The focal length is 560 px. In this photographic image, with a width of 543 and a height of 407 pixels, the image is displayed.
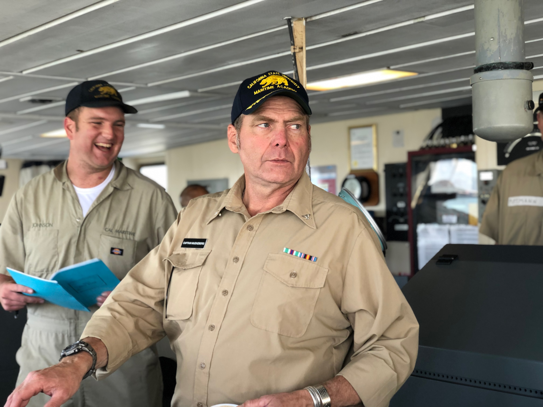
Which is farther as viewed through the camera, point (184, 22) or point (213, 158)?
point (213, 158)

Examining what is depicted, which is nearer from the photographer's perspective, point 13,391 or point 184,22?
point 13,391

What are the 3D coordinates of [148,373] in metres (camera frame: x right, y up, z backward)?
(-0.49, -0.68, -2.25)

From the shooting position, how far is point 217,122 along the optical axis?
6.14 metres

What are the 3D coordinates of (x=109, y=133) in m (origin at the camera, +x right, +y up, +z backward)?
(-0.68, 0.30, -2.38)

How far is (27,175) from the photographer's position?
1048 cm

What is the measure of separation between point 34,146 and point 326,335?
7.32 metres

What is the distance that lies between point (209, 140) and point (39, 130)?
233cm

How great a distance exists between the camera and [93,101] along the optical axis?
7.66ft

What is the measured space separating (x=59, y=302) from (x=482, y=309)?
60.0 inches

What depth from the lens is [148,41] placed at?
2.89 m

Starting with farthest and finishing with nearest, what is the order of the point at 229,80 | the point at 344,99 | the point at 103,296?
1. the point at 344,99
2. the point at 229,80
3. the point at 103,296

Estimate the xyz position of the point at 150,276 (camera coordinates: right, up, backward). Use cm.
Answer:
(-37, -22, -170)

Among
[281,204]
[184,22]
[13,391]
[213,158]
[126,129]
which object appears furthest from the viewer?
[213,158]

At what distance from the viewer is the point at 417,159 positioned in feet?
17.9

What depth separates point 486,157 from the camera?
4.94m

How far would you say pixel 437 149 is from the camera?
5277 millimetres

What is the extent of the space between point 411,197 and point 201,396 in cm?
440

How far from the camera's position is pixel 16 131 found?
20.9 ft

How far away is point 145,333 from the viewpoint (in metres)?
1.67

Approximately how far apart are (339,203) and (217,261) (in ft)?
1.26

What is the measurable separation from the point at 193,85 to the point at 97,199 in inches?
76.8

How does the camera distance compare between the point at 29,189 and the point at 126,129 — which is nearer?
the point at 29,189
